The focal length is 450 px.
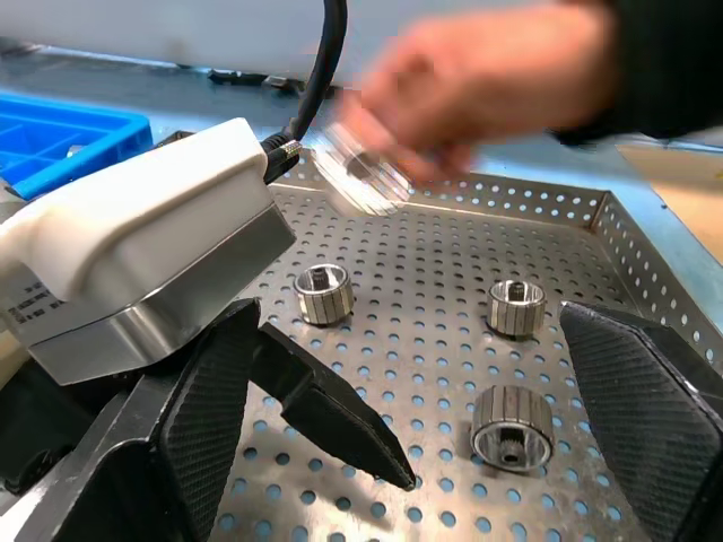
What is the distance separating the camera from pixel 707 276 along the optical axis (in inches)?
13.35

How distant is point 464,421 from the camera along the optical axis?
21.2 cm

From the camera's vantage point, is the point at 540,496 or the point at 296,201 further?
the point at 296,201

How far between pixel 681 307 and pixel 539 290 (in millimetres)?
97

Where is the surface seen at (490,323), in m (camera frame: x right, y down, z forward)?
(0.082, 0.031, 0.268)

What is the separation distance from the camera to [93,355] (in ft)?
0.253

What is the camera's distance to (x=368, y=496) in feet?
0.589

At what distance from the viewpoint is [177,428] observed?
0.063m

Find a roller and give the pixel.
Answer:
(362, 169)

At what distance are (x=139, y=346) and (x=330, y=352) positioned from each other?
17.5cm

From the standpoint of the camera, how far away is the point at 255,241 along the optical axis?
0.092 metres

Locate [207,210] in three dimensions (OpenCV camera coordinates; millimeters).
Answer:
(-27, -11, 81)

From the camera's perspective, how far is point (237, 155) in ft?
0.283

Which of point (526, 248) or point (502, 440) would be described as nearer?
point (502, 440)

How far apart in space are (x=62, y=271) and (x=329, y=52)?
9.0 cm

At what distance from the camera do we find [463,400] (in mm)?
223

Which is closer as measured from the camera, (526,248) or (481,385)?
(481,385)

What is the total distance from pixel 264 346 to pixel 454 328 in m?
0.156
